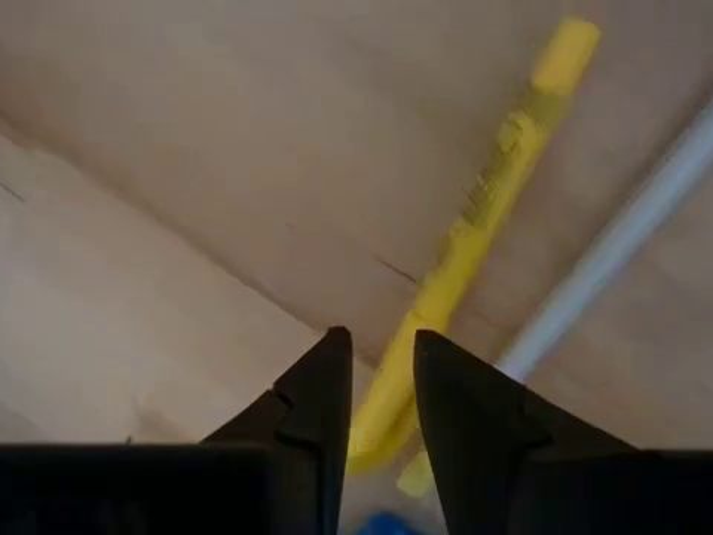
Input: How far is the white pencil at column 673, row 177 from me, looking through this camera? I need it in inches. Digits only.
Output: 4.3
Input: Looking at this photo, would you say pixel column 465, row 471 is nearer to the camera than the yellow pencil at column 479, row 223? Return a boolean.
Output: True
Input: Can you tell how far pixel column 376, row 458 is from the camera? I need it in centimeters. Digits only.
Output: 14.7
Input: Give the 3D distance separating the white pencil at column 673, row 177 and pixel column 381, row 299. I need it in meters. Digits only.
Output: 0.077
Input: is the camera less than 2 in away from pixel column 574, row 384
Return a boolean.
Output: False
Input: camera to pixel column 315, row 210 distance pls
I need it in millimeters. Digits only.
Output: 132
